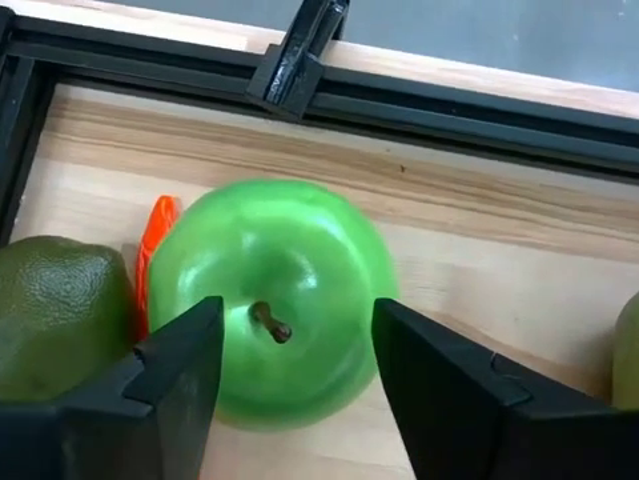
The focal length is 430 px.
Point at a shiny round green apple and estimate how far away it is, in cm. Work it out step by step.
Pixel: (270, 300)
Opposite edges: (254, 181), (286, 428)
Size in the image = √((286 - 254)² + (428 - 181)²) = 249 px
True size ≈ 7.1 cm
Distance from the camera = focal length × true size / size in the image = 430 × 7.1 / 249 = 12.3 cm
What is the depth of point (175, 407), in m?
0.063
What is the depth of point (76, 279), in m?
0.140
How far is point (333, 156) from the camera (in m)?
0.203
